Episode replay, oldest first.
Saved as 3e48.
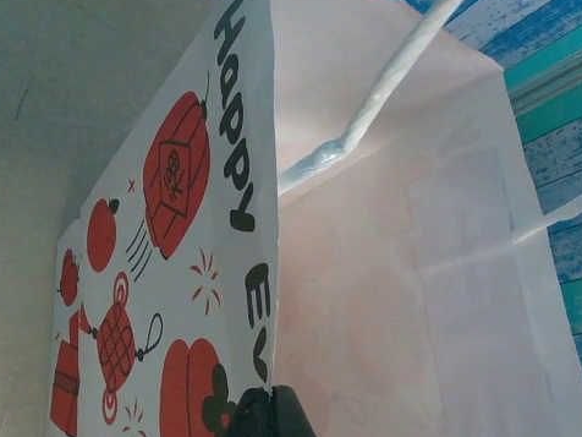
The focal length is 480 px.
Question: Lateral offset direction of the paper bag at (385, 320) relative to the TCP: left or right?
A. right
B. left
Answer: A.

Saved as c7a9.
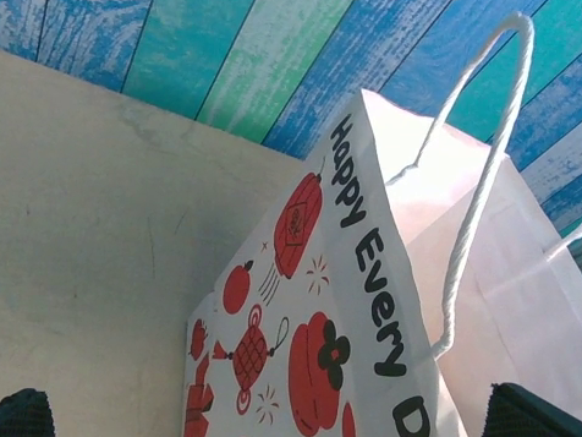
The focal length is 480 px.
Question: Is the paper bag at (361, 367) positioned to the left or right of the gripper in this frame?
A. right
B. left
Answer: A.

